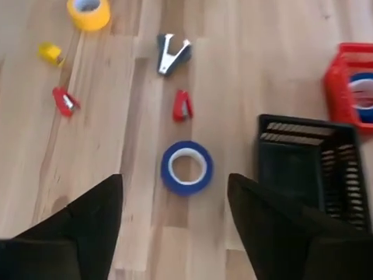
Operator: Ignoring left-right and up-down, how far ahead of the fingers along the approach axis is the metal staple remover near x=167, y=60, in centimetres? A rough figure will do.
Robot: 27 cm
